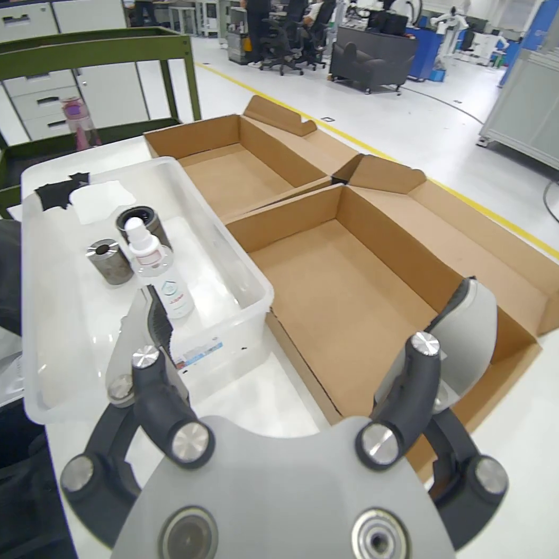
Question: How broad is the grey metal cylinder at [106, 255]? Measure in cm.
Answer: 3.6 cm

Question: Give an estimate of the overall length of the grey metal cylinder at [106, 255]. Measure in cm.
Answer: 6.2 cm

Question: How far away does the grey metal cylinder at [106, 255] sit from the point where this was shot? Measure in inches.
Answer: 12.2 in

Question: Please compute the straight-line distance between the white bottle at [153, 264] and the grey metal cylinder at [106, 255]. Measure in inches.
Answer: 4.8 in

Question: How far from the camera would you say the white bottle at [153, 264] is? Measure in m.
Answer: 0.243 m

